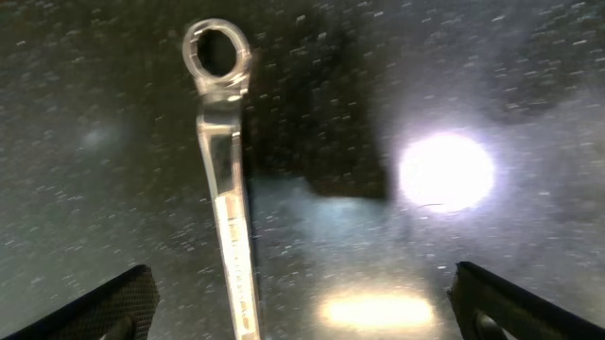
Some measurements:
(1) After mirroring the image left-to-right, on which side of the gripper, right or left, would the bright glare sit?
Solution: left
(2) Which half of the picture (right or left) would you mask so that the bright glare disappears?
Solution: right
